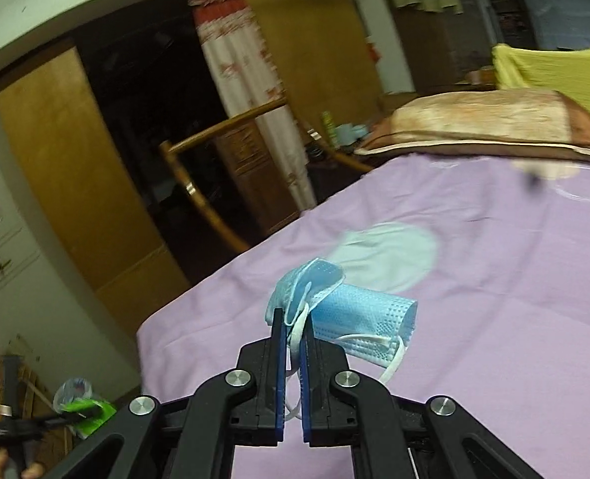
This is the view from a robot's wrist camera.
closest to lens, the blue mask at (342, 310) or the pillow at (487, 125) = the blue mask
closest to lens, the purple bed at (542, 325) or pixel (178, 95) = the purple bed at (542, 325)
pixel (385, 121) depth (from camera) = 67.1 cm
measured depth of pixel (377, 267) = 37.4 cm
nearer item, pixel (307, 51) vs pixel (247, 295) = pixel (247, 295)
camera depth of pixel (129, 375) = 130.3 cm
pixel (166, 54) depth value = 241.1 cm
